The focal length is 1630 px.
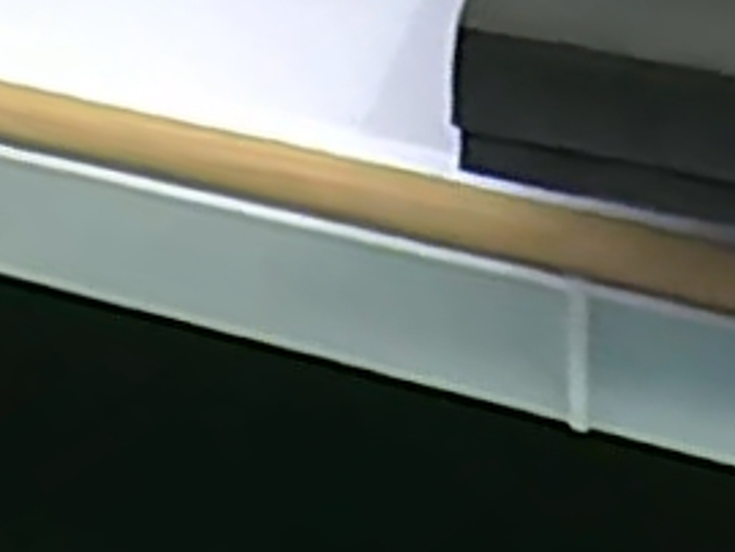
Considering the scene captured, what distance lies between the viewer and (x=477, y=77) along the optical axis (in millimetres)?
261

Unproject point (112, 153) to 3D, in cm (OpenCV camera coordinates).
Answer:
(-5.5, -2.6, 34.8)

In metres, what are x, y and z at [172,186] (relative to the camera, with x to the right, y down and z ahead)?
(-0.042, -0.019, 0.349)

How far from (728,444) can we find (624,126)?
10.9cm

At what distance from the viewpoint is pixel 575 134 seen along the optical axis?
0.265 meters

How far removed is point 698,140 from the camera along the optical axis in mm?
259

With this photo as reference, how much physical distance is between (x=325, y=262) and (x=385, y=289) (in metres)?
0.014

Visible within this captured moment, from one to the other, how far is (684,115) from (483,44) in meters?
0.033

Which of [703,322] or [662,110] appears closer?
[662,110]

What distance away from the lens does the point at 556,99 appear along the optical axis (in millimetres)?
260

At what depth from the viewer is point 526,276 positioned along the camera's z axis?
328mm

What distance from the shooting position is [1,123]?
35.6cm

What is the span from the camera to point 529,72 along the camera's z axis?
25.7 centimetres

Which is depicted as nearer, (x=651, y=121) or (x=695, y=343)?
(x=651, y=121)

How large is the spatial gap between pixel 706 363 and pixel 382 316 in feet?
0.223

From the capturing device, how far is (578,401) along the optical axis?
1.147 feet

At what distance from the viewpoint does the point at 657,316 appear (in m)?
0.328

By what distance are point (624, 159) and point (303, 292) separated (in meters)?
0.109

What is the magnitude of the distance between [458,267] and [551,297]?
0.063 feet

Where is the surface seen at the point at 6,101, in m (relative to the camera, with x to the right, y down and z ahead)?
(-0.079, -0.038, 0.352)
